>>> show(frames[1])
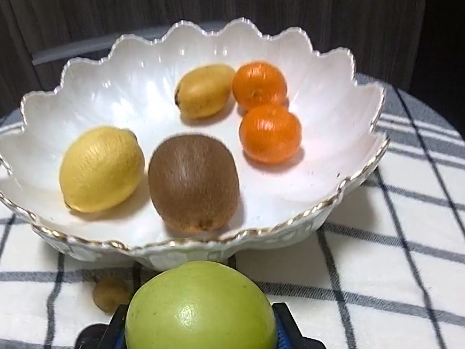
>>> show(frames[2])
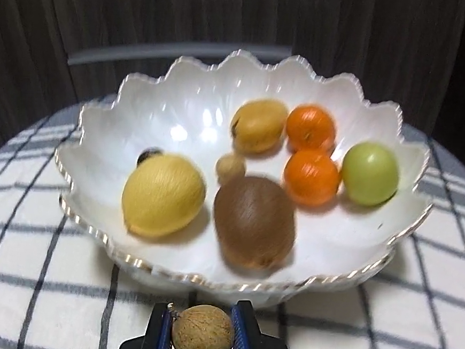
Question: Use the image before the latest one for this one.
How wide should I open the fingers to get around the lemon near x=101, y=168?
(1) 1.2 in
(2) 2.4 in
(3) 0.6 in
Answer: (2)

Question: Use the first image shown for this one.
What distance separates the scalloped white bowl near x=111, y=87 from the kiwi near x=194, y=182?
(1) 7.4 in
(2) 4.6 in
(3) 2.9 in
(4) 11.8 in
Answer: (1)

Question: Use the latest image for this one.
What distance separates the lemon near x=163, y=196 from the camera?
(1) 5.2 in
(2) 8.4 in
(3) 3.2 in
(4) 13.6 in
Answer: (2)

